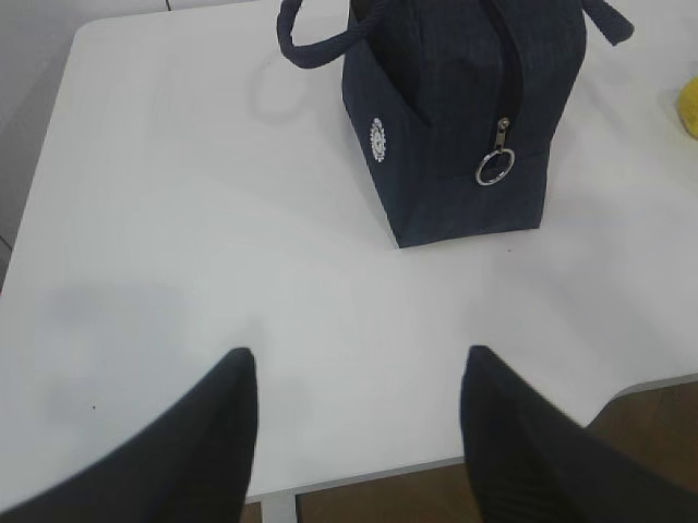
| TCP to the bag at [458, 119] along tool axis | 0.26 meters |
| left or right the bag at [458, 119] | Right |
